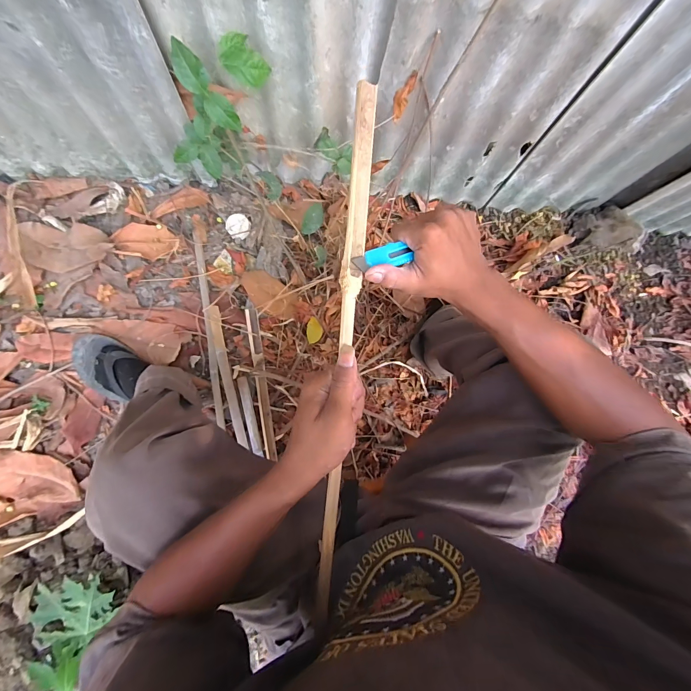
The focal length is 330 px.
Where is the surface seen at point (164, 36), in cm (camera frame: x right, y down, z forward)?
(-27.5, -46.8, 49.8)

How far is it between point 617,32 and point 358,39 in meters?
0.38

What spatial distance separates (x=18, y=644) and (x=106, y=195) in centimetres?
93.6

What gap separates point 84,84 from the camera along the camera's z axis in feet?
1.78

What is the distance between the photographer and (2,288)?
2.339 feet

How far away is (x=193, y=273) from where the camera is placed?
77.5 cm

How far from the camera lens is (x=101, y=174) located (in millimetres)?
773

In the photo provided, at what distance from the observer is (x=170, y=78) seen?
1.757 ft

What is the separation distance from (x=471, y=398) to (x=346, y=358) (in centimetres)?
25.2

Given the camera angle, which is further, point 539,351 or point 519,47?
point 519,47

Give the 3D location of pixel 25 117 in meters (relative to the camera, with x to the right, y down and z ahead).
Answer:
(-0.600, -0.427, 0.615)

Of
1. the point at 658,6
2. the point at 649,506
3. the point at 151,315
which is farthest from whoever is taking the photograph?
the point at 151,315

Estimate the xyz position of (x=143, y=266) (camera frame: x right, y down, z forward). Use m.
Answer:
(-0.468, -0.183, 0.760)

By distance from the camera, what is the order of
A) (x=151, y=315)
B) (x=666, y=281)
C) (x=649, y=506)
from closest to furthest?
(x=649, y=506), (x=151, y=315), (x=666, y=281)

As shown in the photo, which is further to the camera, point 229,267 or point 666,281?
point 666,281

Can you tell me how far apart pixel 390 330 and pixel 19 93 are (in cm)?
82.5

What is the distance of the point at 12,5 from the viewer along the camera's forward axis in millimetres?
433

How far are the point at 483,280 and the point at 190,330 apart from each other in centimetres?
65.7

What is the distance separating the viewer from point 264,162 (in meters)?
0.77

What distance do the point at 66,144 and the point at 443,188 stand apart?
0.85m

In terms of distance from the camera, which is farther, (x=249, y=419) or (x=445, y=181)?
(x=445, y=181)

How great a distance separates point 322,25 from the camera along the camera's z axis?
0.50 meters

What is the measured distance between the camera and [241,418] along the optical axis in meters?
0.73
